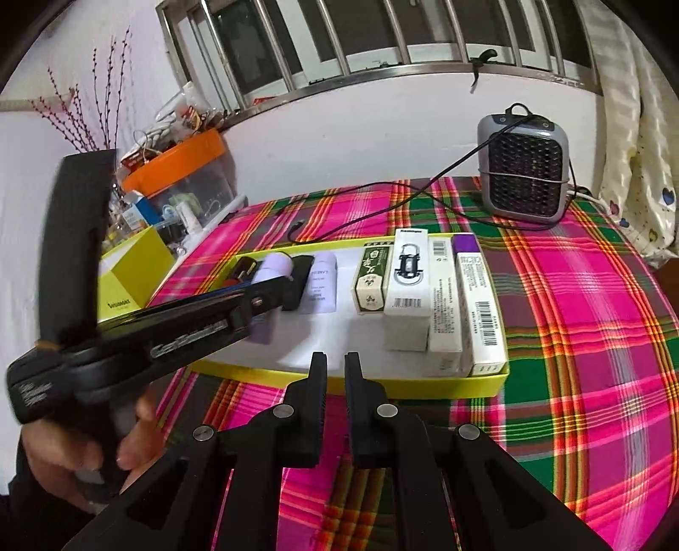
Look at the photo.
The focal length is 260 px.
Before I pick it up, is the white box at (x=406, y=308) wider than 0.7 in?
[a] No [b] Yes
b
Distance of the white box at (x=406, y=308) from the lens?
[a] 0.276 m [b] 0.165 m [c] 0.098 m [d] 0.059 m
b
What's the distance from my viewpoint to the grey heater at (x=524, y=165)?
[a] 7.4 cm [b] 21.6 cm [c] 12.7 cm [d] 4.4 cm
b
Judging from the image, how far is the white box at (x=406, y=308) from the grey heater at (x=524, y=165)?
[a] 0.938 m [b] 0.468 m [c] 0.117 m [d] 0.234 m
d
